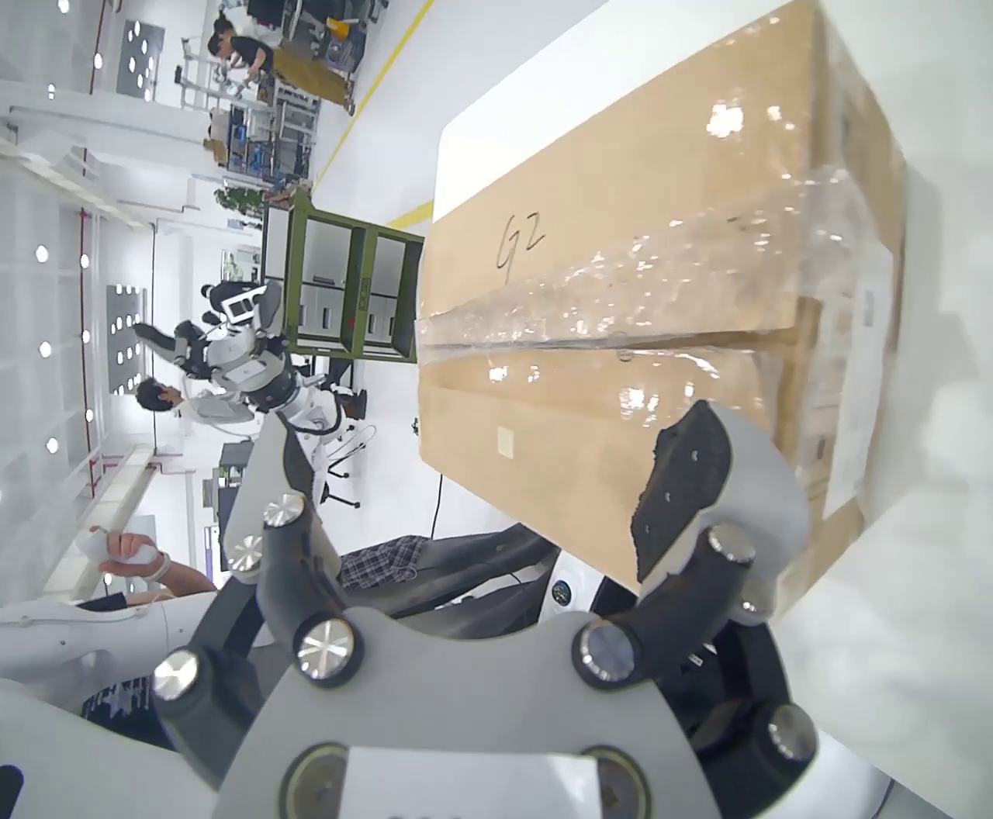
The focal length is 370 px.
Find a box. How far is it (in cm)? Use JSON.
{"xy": [711, 240], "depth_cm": 13.8}
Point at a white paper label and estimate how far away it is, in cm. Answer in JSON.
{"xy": [439, 772], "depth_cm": 4.6}
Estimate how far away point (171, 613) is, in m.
0.472
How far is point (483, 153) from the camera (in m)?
0.565
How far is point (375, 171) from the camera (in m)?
3.033
